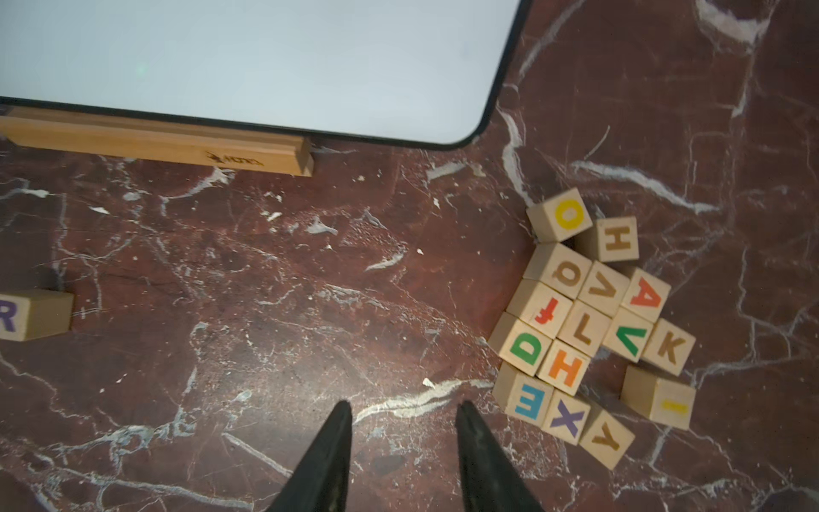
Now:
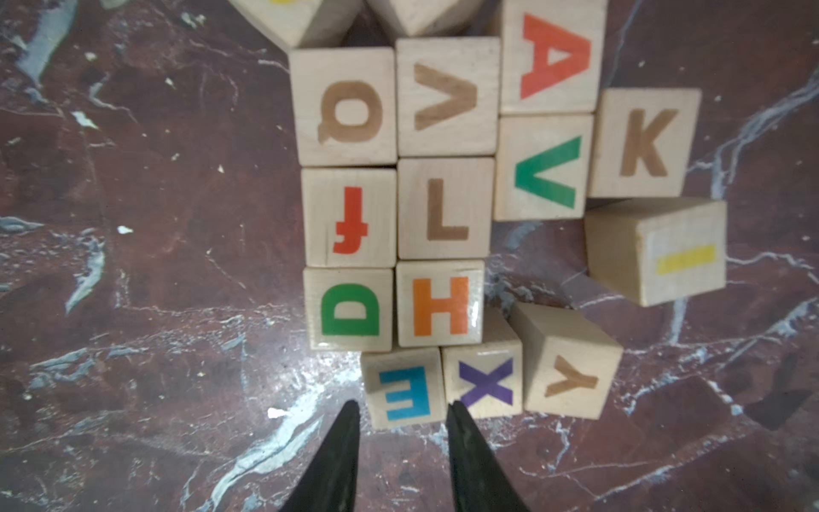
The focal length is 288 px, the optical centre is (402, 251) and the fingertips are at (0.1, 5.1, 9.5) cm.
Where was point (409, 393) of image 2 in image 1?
[531, 402]
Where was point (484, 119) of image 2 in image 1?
[614, 303]
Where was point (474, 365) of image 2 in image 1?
[566, 405]
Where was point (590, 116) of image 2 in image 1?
[652, 324]
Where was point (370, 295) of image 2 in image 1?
[538, 345]
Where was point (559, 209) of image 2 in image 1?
[629, 353]
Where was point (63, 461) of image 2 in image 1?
[296, 343]
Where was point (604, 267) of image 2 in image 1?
[631, 395]
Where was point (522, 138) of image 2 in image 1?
[625, 318]
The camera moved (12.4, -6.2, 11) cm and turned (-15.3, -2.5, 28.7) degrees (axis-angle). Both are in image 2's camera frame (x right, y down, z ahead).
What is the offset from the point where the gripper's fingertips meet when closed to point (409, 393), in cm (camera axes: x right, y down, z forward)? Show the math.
In image 1: (531, 402)
Lens distortion: small
Without the rotation = (531, 402) rotated by (15.3, 2.5, -28.7) degrees = (573, 242)
Parallax in x = 573 - 409 = 164 px
Pixels from centre = 573 - 402 = 171 px
Depth = (focal length * move right - pixels from centre * move ahead) / parallax = (288 * 12.4 - 171 * 11) / 164 = (3571.2 - 1881) / 164 = 1690.2 / 164 = 10.3 cm
Right of the camera ≈ 0.3 cm
Down from the camera ≈ 4.8 cm
From the fingertips = (right, down, depth) - fingertips = (0.3, 4.8, 10.3) - (0.1, 5.1, 9.5) = (0.2, -0.3, 0.8) cm
Between the fingers? maybe
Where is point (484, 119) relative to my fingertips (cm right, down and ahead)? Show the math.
In image 1: (614, 303)
Lens distortion: small
Without the rotation = (614, 303) rotated by (15.3, 2.5, -28.7) degrees = (621, 110)
Parallax in x = 621 - 484 = 137 px
Pixels from centre = 621 - 402 = 219 px
Depth = (focal length * move right - pixels from centre * move ahead) / parallax = (288 * 12.4 - 219 * 11) / 137 = (3571.2 - 2409) / 137 = 1162.2 / 137 = 8.5 cm
Right of the camera ≈ 2.4 cm
Down from the camera ≈ -3.6 cm
From the fingertips = (right, down, depth) - fingertips = (2.4, -3.6, 8.5) - (0.1, 5.1, 9.5) = (2.3, -8.7, -1.0) cm
Between the fingers? no
